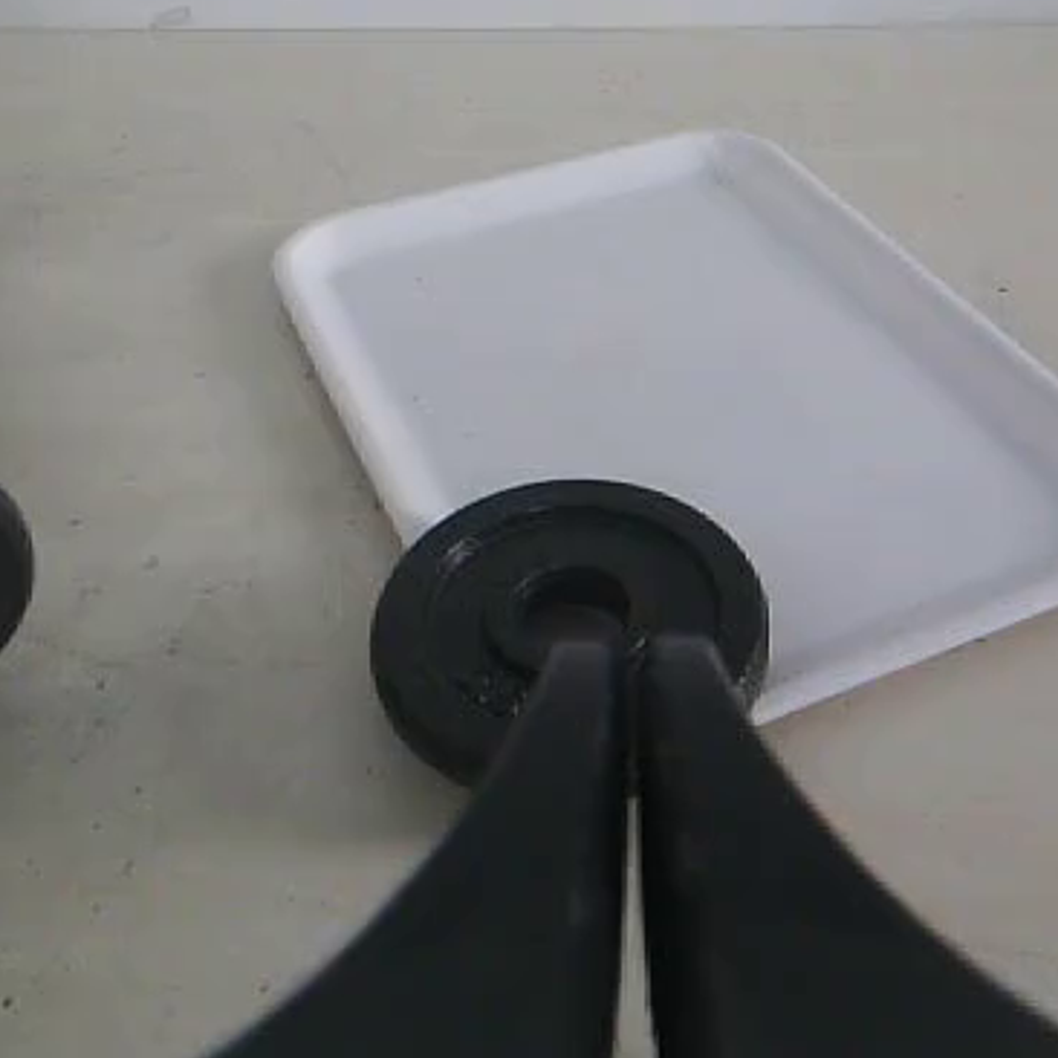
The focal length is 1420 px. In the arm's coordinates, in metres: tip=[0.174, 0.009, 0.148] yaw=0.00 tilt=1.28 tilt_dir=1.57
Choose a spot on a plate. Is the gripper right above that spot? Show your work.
Plate: at (478, 622)
Where the gripper would land: below the image
Gap right in the image ≈ -0.035 m
Gap up in the image ≈ 0.152 m
Image right, in the arm's axes = (cos(yaw), sin(yaw)) = (cos(0.00), sin(0.00)) = (1.000, 0.000)
Image up, in the arm's axes = (-sin(yaw), cos(yaw)) = (0.000, 1.000)
Move = gap right * image right + gap up * image up = -0.035 * (1.000, 0.000) + 0.152 * (0.000, 1.000) = (-0.035, 0.152) m
Goal = tip + move = (0.174, 0.009) + (-0.035, 0.152) = (0.139, 0.161) m
Distance to move = sqrt((-0.035)^2 + 0.152^2) = 0.156 m
Lined up (within 0.02 m)? 0.156 >= 0.02, so no
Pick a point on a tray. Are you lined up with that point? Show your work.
Tray: at (703, 342)
Where the gripper would land: below the image
Gap right in the image ≈ 0.025 m
Gap up in the image ≈ 0.297 m
Image right, in the arm's axes = (cos(yaw), sin(yaw)) = (cos(0.00), sin(0.00)) = (1.000, 0.000)
Image up, in the arm's axes = (-sin(yaw), cos(yaw)) = (0.000, 1.000)
Move = gap right * image right + gap up * image up = 0.025 * (1.000, 0.000) + 0.297 * (0.000, 1.000) = (0.025, 0.297) m
Goal = tip + move = (0.174, 0.009) + (0.025, 0.297) = (0.199, 0.306) m
Distance to move = sqrt(0.025^2 + 0.297^2) = 0.298 m
Lined up (within 0.02 m)? 0.298 >= 0.02, so no
